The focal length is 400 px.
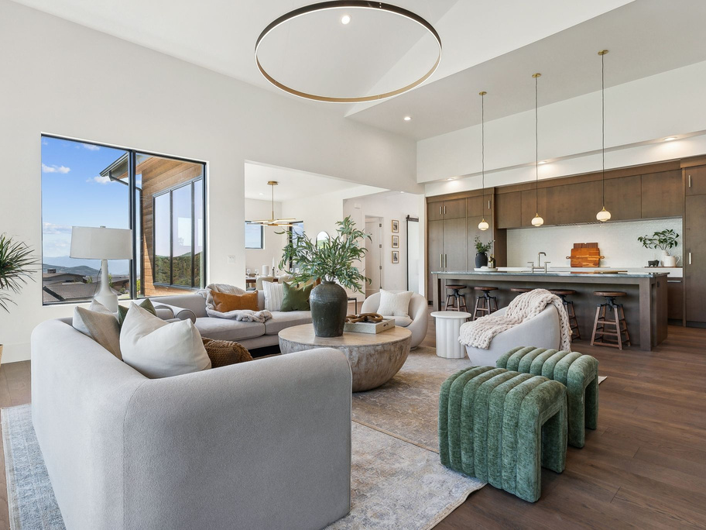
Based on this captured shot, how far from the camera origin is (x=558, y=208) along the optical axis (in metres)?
7.59

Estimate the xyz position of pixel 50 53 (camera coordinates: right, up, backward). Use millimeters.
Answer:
(-3343, 2333, -4390)

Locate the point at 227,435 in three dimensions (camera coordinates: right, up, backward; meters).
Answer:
(-0.38, -0.52, -1.21)

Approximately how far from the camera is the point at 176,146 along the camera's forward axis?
17.7 feet

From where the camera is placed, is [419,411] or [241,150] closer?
[419,411]

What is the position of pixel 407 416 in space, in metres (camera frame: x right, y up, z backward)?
(0.37, -1.03, -2.75)

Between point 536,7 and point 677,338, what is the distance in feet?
15.3

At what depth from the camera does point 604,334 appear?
509 cm

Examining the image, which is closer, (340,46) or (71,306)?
(71,306)

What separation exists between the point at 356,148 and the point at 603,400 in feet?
19.8

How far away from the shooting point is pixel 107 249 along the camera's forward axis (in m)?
3.42

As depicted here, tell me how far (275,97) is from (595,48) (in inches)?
180

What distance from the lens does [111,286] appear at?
200 inches

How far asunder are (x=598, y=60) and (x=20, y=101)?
7124mm

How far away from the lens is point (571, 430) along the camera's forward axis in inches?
91.2

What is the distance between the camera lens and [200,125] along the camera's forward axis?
562cm

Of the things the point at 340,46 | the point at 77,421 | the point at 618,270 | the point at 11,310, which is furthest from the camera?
the point at 618,270

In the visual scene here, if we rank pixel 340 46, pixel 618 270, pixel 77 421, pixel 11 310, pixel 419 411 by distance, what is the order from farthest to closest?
pixel 618 270, pixel 340 46, pixel 11 310, pixel 419 411, pixel 77 421

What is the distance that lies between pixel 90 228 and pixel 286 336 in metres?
1.89

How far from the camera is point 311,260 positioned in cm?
318

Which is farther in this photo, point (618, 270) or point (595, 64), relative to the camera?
point (618, 270)

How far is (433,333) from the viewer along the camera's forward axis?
18.7 feet

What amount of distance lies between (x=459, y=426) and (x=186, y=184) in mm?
5270
